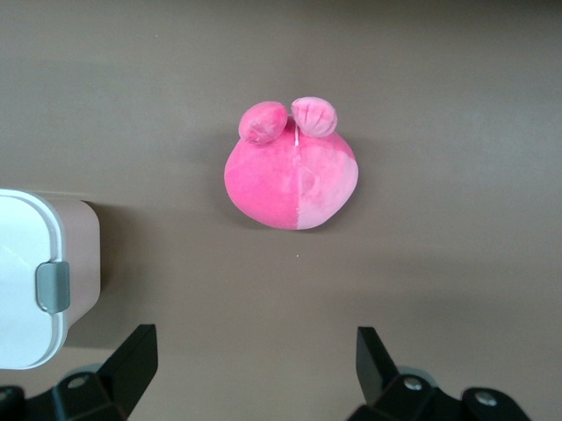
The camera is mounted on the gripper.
A mislabeled point sits on the lid although it was supposed to mark the toy. Is the mistake an offset to the right or left? left
Sweeping upward from the bottom border of the picture, would the lid be reached before the toy? yes
Without any mirroring error, which side of the gripper does the lid show up on in the camera image, right or left? left
